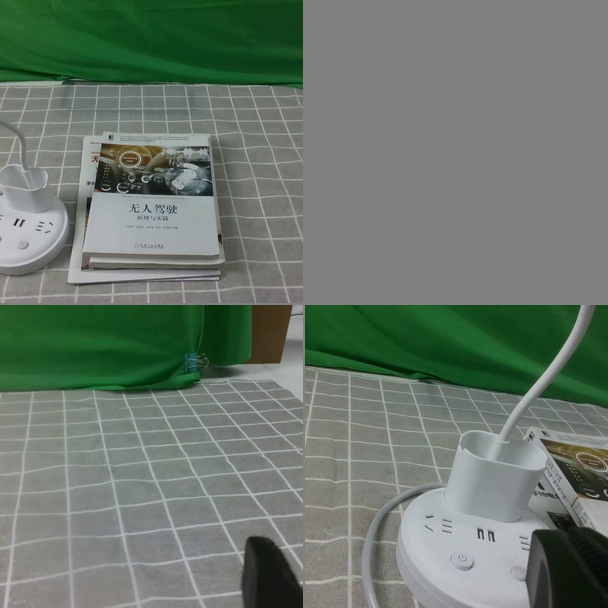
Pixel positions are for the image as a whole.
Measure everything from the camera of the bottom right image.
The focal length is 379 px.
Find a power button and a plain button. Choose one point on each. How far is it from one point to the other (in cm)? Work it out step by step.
Power button: pixel (462, 561), depth ≈ 27.1 cm
Plain button: pixel (518, 572), depth ≈ 27.5 cm
Difference in the image plane ≈ 4.2 cm
Depth difference = 27.5 - 27.1 = 0.4 cm
Total distance = sqrt(difference in the image plane^2 + depth difference^2) = sqrt(4.2^2 + 0.4^2) = 4.2 cm
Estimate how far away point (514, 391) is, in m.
0.67
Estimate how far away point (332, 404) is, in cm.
51.0
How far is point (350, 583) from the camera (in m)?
0.27
